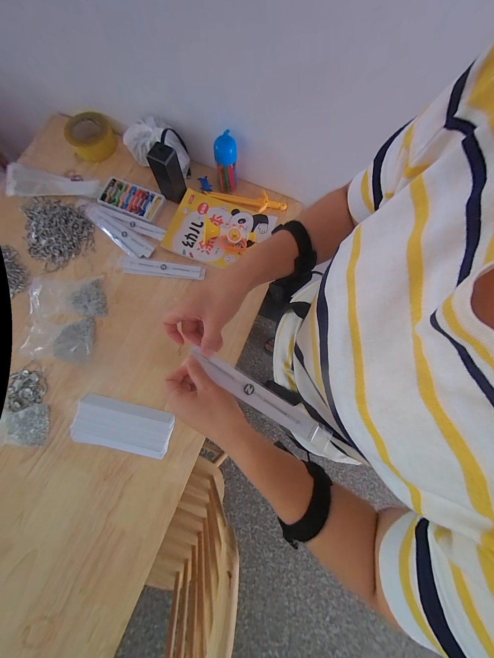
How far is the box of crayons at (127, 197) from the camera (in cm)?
65.0
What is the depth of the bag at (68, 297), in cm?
57.3
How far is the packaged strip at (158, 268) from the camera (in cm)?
61.6
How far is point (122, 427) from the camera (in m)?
0.513
